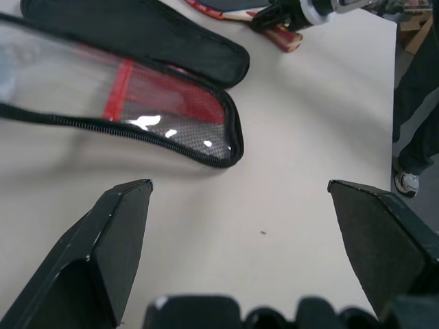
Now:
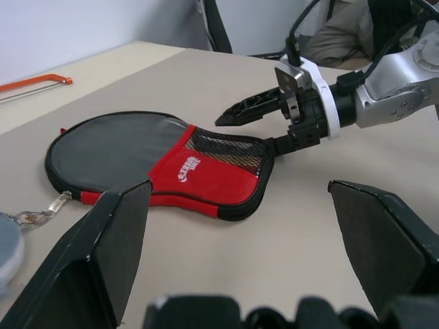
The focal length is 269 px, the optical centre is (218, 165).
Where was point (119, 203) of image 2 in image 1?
on the gripper
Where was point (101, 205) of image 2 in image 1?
on the gripper
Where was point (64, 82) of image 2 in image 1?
out of view
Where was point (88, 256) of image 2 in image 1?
on the gripper
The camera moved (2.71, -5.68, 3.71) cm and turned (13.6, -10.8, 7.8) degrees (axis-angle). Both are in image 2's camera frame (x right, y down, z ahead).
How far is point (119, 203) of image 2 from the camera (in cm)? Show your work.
In image 1: it moves with the camera, so can't triangulate
Estimated depth ~ 7.2 cm
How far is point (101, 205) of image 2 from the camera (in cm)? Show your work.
In image 1: it moves with the camera, so can't triangulate
Estimated depth ~ 7.2 cm
